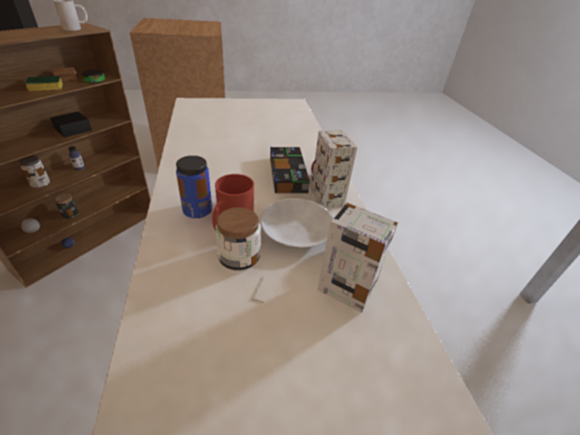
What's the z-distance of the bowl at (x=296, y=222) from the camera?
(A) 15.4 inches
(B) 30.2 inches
(B) 30.2 inches
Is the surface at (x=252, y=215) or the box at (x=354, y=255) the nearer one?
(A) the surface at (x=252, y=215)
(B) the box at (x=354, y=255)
(B) the box at (x=354, y=255)
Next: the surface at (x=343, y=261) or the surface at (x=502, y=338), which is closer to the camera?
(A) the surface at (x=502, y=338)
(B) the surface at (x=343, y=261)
(B) the surface at (x=343, y=261)
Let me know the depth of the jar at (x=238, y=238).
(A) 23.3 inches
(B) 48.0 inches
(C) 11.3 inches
(A) 23.3 inches
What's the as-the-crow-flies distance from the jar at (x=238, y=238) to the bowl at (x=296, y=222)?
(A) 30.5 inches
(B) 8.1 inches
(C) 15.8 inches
(B) 8.1 inches
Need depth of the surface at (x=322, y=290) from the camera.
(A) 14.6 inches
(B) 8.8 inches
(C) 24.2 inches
(C) 24.2 inches
